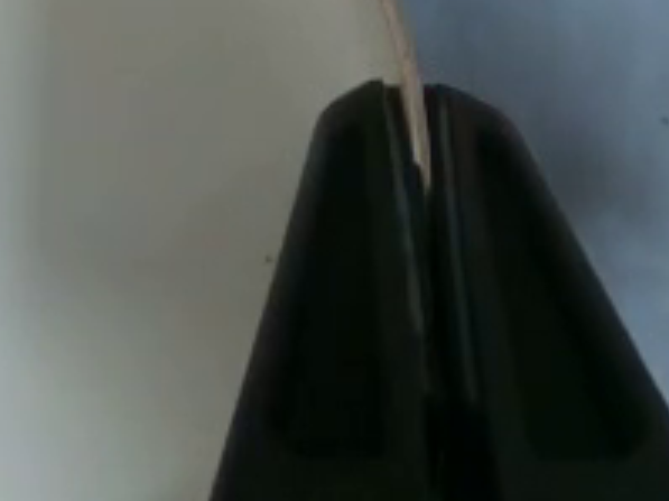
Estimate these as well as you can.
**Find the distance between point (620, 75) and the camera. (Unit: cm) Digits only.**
94.4

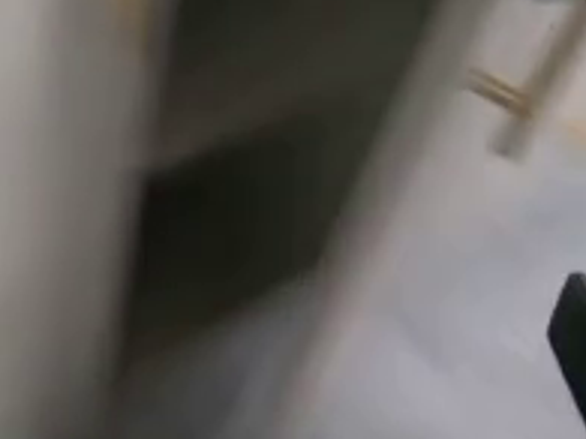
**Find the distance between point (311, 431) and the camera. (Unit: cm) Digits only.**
100.8

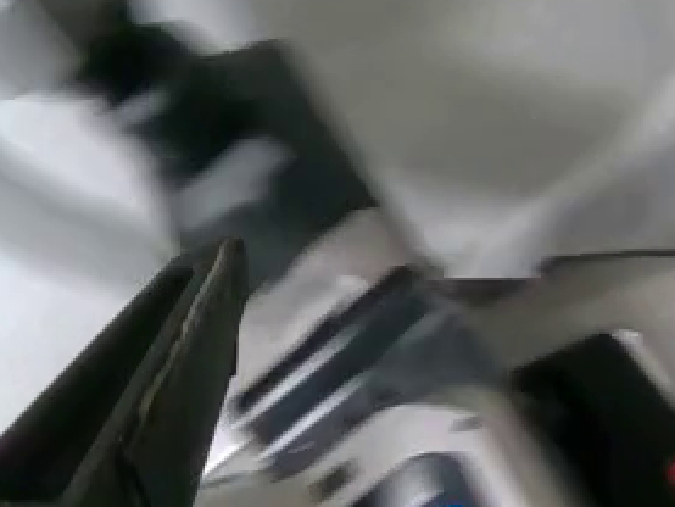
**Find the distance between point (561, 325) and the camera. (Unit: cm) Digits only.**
69.8

